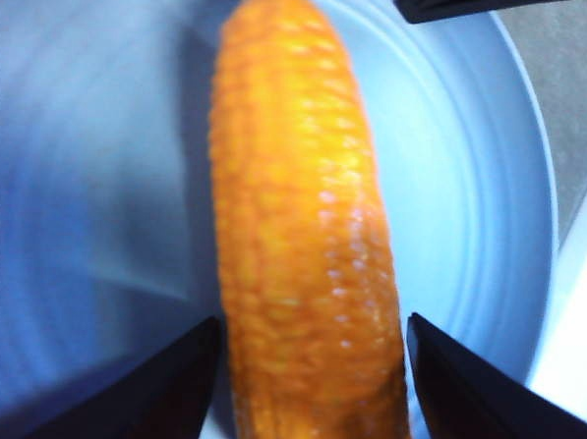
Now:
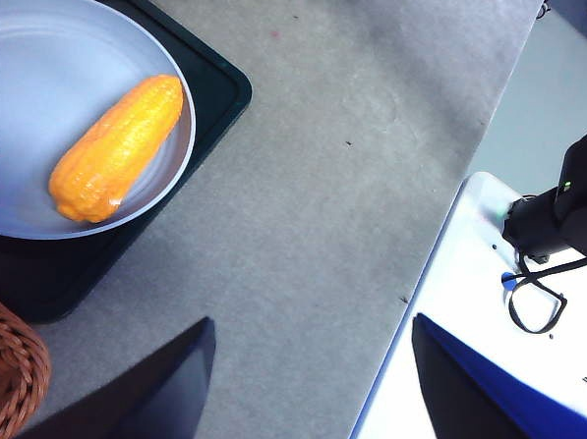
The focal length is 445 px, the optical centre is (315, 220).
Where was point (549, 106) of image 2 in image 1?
out of view
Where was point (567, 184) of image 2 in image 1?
out of view
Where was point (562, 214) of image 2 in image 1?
out of view
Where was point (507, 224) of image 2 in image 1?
out of view
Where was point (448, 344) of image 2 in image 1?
on the gripper
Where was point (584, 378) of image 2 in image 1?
out of view
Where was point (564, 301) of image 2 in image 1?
out of view
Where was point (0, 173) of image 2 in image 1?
out of view
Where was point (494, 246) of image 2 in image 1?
out of view
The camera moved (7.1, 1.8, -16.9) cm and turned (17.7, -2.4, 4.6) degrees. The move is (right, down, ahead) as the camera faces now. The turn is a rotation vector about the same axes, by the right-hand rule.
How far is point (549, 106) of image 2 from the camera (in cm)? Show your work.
Match in image 1: out of view, so can't triangulate
Depth ≈ 173.9 cm
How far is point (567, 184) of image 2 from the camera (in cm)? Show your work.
Match in image 1: out of view, so can't triangulate
Depth ≈ 39.6 cm
